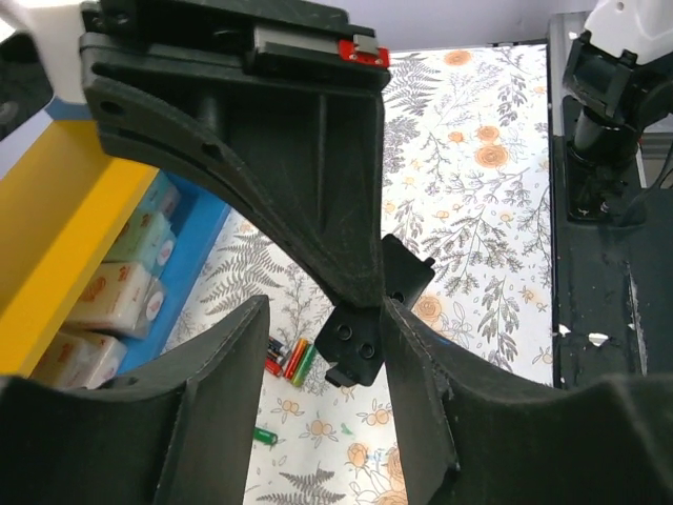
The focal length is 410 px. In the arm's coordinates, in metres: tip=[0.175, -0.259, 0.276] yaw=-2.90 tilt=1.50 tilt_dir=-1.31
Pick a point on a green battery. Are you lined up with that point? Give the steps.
Green battery: pixel (305, 365)
Spot straight below the gripper: (329, 315)
Offset right in the image: about -0.078 m
Offset up in the image: about 0.076 m, after correcting for the viewing angle (in raw pixels, the point is below the landing spot)
Image right, in the arm's axes = (cos(yaw), sin(yaw)) = (cos(-2.90), sin(-2.90)) = (-0.971, -0.239)
Image up, in the arm's axes = (-sin(yaw), cos(yaw)) = (0.239, -0.971)
Move = offset right * image right + offset up * image up = -0.078 * (-0.971, -0.239) + 0.076 * (0.239, -0.971) = (0.094, -0.055) m
Target = tip + move = (0.175, -0.259) + (0.094, -0.055) = (0.269, -0.314) m
Distance to move = sqrt(0.094^2 + (-0.055)^2) = 0.109 m
Lined up (within 0.02 m)? 0.109 >= 0.02, so no
